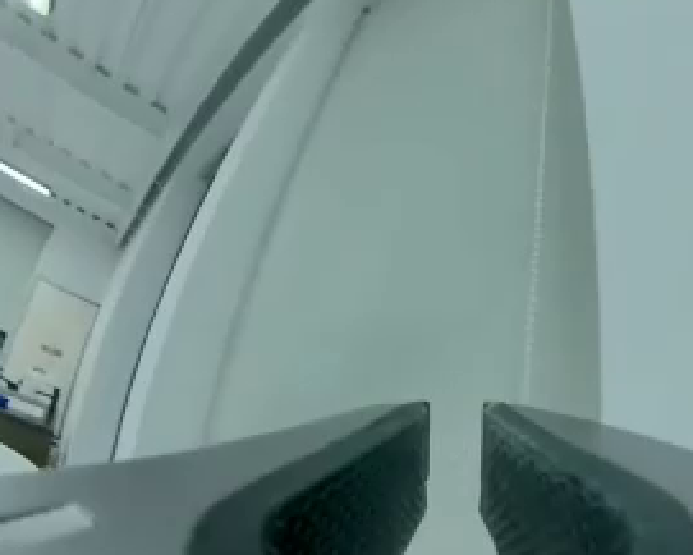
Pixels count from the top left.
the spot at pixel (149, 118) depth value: 8 feet.
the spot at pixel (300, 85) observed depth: 3 feet.
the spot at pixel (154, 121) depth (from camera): 8 feet.
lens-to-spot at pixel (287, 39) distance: 5 feet.
